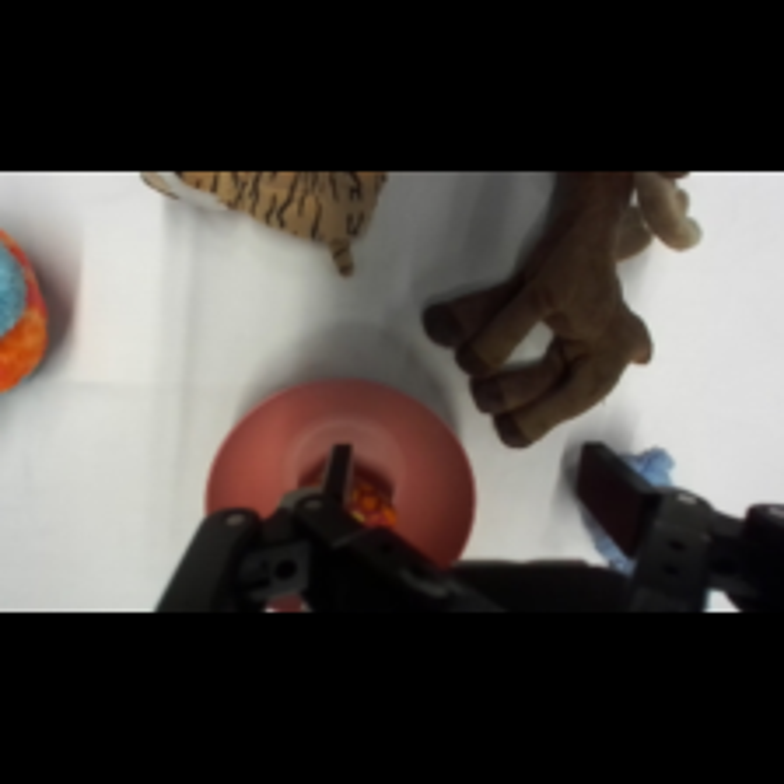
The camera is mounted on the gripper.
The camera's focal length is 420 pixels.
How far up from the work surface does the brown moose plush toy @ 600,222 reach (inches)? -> 2.7
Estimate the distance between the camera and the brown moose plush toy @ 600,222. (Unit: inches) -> 10.2
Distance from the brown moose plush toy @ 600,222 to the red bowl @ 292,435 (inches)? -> 9.9
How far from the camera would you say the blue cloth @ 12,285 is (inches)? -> 9.1
